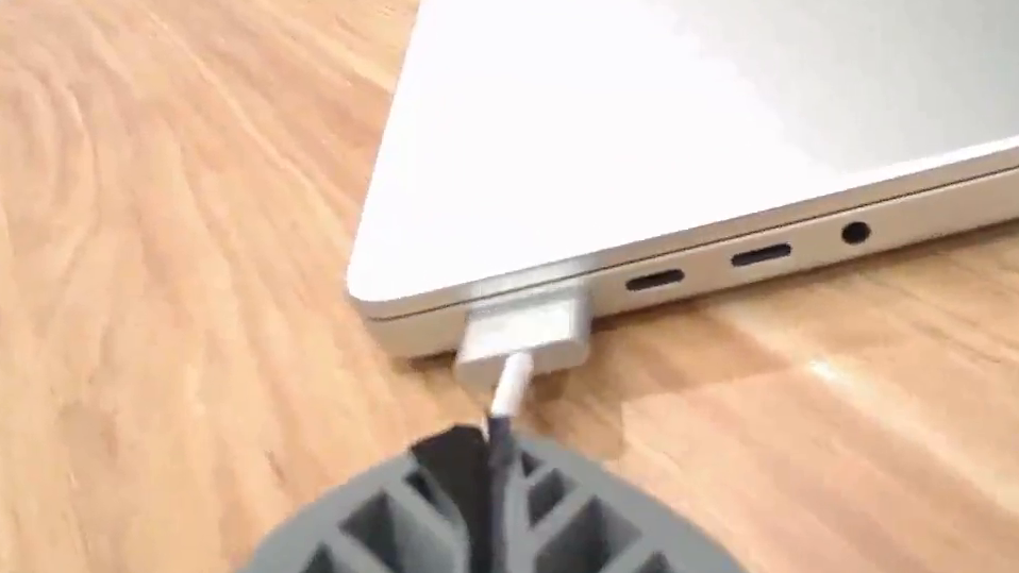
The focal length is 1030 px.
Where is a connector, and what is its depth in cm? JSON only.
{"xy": [552, 321], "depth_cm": 14.4}
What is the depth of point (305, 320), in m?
0.18
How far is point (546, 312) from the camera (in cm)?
14.7
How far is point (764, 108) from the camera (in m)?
0.16
